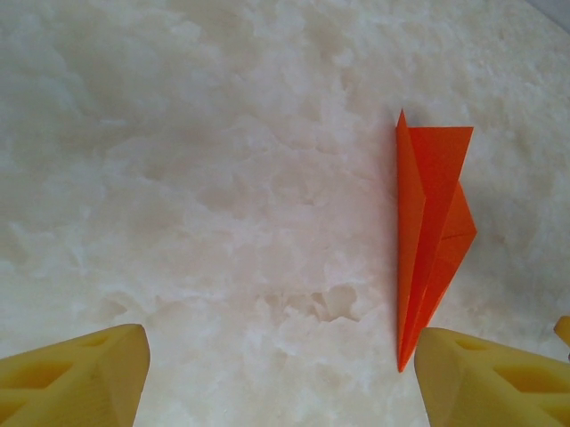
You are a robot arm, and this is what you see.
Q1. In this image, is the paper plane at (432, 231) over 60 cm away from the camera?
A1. no

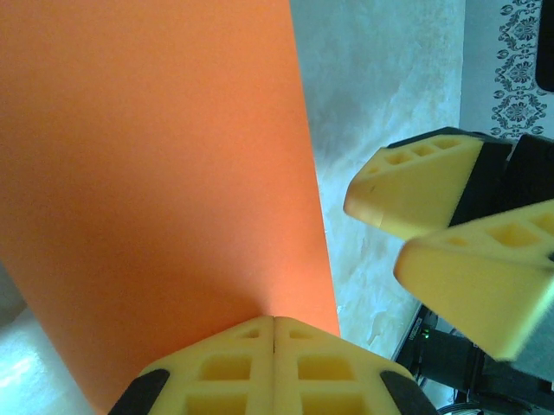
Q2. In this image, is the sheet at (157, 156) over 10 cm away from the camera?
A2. no

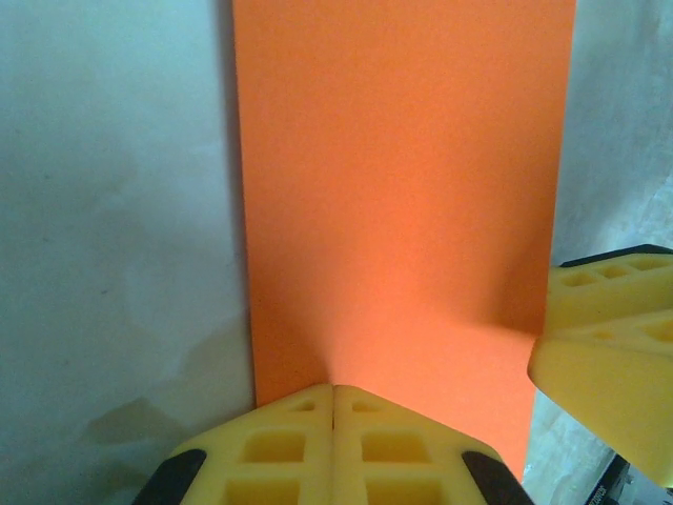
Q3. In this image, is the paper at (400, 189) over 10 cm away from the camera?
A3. no

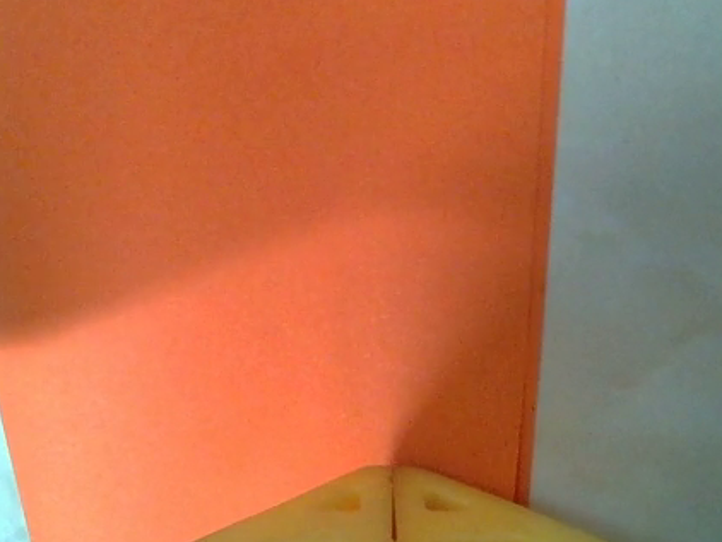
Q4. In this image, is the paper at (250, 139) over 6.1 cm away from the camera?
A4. yes

